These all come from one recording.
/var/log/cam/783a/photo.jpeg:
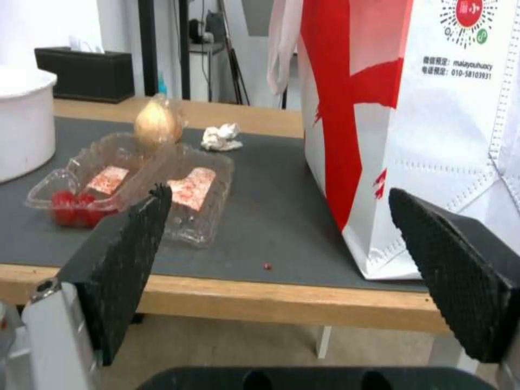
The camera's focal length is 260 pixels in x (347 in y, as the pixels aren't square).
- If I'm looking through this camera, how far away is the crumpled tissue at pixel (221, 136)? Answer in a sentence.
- In this image, the depth of the crumpled tissue at pixel (221, 136) is roughly 50.5cm.
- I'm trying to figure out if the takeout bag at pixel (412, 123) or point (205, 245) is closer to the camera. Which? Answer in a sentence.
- The takeout bag at pixel (412, 123) and point (205, 245) differ in depth, and the closer of them is the takeout bag at pixel (412, 123).
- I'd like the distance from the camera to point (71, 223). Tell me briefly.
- The camera sees point (71, 223) at a depth of 29.6cm.
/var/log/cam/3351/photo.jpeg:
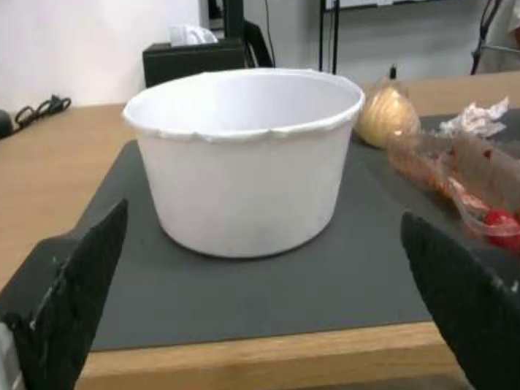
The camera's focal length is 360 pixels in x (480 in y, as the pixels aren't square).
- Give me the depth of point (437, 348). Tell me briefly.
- The camera sees point (437, 348) at a depth of 24.4cm.
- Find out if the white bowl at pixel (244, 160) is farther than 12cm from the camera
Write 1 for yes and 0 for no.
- 1
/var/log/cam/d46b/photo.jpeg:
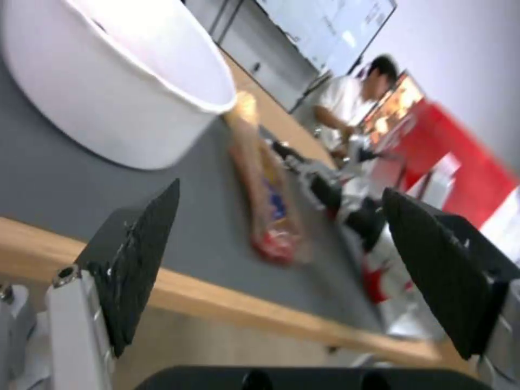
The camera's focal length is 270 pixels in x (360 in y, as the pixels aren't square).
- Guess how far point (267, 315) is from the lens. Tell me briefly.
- Point (267, 315) is at a depth of 29.4cm.
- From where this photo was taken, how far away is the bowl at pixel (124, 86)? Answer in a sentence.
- From where the picture was taken, the bowl at pixel (124, 86) is about 20.9cm away.
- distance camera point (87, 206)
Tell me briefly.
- Measured from the camera, point (87, 206) is 21.6cm away.
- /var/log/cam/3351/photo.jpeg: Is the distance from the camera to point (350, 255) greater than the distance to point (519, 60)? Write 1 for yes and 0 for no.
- 0
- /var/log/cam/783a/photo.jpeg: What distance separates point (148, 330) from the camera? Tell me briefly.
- The depth of point (148, 330) is 111.9cm.
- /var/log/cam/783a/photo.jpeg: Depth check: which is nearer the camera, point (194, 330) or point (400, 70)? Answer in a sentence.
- Weighing point (194, 330) against point (400, 70) for camera distance, the nearer is point (400, 70).
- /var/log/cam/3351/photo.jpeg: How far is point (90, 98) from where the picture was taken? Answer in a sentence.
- Relative to the camera, point (90, 98) sits at a depth of 81.9cm.
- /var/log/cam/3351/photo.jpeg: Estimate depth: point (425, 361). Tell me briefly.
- The photo places point (425, 361) at a depth of 24.6cm.
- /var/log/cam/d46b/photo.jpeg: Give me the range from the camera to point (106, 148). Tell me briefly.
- The photo places point (106, 148) at a depth of 24.4cm.
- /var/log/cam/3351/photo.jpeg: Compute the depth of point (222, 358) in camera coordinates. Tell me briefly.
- Point (222, 358) sits 23.3cm from the camera.
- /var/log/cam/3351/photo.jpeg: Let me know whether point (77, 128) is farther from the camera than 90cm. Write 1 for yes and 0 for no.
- 0
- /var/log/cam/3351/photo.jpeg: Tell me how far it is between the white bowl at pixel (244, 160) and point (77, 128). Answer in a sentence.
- The vector from the white bowl at pixel (244, 160) to point (77, 128) has a length of 53.0cm.
